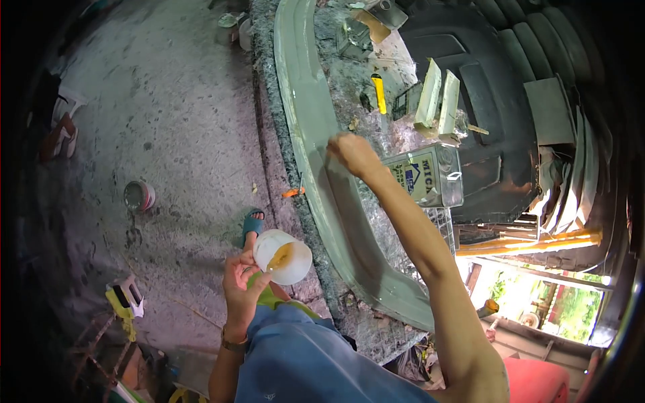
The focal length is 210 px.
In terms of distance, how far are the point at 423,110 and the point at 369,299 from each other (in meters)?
0.578

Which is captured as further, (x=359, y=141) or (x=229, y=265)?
(x=359, y=141)

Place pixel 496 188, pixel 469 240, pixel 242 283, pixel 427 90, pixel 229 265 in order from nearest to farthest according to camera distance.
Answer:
pixel 229 265
pixel 242 283
pixel 427 90
pixel 496 188
pixel 469 240

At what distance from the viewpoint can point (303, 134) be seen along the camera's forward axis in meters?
0.525

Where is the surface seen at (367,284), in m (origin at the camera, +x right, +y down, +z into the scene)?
(0.112, 0.231, 0.570)

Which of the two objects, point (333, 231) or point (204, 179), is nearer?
point (333, 231)

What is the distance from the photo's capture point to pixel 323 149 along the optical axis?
1.757ft

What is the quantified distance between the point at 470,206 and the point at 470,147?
0.442 m

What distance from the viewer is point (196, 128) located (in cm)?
107.7

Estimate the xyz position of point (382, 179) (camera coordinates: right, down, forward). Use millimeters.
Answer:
(97, -49, 368)

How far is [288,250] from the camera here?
39.9 cm

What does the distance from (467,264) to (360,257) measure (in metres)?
2.524

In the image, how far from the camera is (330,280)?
0.574 metres

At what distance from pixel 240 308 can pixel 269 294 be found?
443 millimetres

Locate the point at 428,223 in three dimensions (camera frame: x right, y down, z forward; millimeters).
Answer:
(168, 30, 322)

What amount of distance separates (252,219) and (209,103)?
85.4 centimetres

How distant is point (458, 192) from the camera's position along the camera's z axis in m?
0.450

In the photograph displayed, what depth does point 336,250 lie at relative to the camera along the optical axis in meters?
0.557

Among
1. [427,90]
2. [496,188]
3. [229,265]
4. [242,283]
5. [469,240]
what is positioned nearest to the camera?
[229,265]

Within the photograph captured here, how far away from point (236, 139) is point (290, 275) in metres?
1.119

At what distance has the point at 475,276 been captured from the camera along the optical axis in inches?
85.59

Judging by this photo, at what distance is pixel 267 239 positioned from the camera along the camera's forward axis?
0.337 m

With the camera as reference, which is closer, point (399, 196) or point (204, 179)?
point (399, 196)
